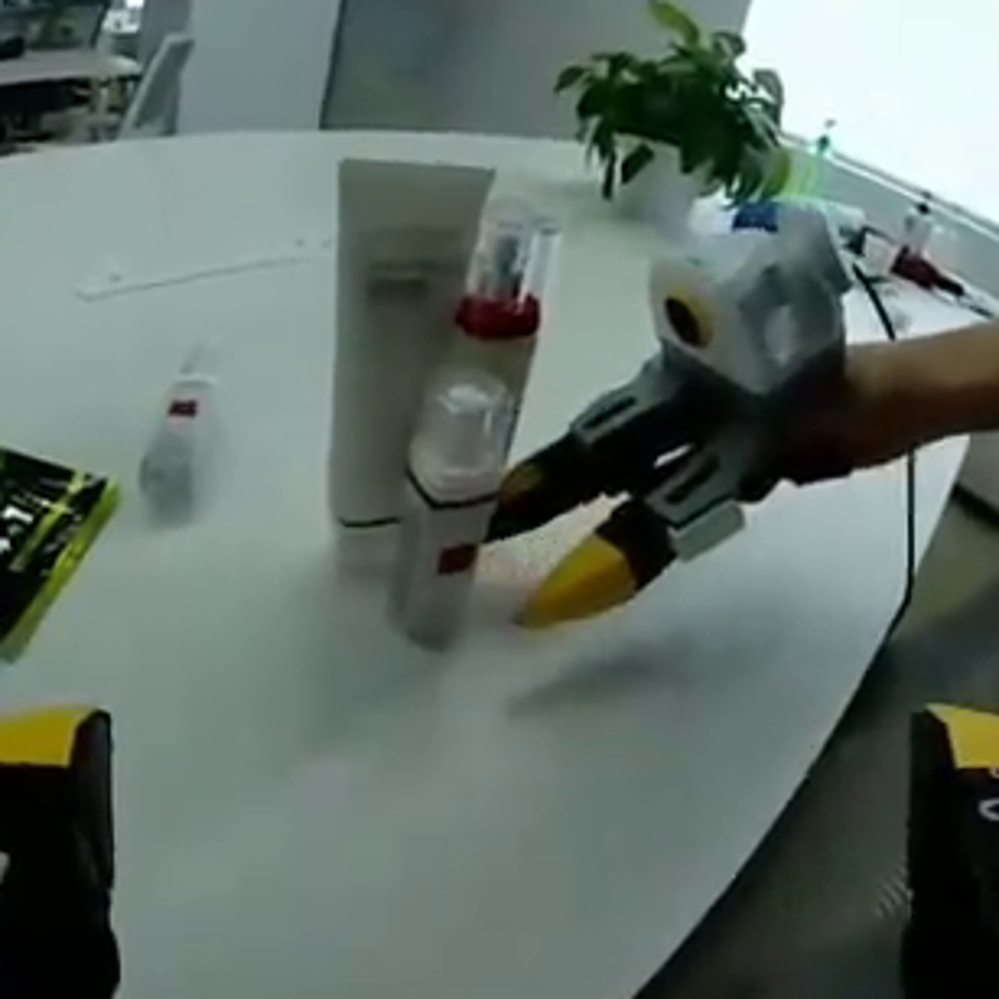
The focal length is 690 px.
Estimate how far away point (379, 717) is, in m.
0.248
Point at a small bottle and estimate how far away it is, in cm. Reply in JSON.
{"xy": [470, 418], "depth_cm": 23.5}
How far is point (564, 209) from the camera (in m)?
1.003
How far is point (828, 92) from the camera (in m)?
2.095
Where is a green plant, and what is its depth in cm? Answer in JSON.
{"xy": [684, 99], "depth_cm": 93.7}
